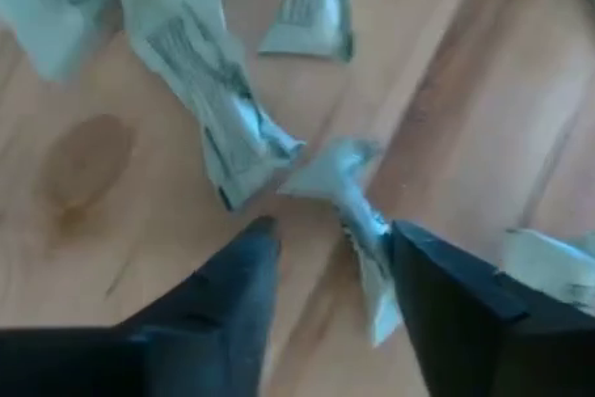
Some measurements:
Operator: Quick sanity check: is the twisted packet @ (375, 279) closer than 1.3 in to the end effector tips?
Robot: yes
